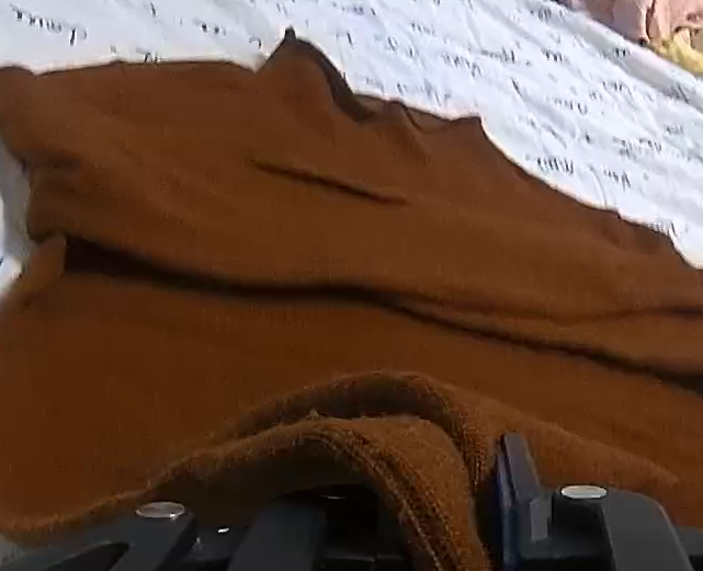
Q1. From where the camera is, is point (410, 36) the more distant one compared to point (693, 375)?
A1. yes

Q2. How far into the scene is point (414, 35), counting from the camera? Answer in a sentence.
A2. That's 0.699 m.

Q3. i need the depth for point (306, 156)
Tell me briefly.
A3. Close to 0.452 m.

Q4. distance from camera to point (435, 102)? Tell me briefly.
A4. About 0.607 m from the camera.

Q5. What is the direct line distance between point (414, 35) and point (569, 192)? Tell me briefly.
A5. 0.217 m

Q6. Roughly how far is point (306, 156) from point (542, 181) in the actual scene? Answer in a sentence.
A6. It's about 0.190 m.

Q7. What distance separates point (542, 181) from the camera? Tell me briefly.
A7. Depth: 0.559 m.

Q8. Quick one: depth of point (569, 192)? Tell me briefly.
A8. Maybe 0.586 m.

